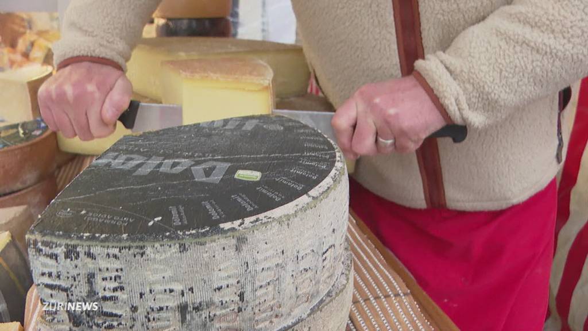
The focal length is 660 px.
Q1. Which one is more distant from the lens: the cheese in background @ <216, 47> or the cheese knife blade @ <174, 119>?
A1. cheese in background

